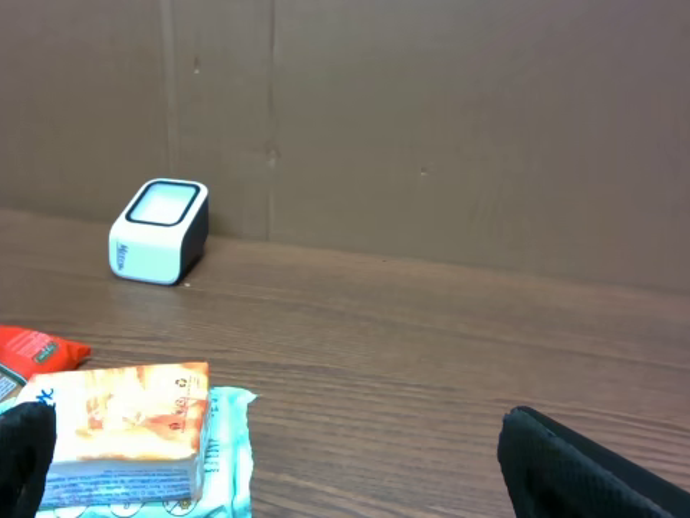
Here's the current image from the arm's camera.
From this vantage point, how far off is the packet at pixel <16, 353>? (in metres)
Estimated at 0.358 m.
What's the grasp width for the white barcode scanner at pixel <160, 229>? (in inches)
Roughly 4.5 in.
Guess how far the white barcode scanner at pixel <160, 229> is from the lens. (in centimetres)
Looks like 52.2 cm.
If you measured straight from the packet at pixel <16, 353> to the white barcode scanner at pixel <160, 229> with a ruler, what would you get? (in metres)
Looks like 0.207 m.
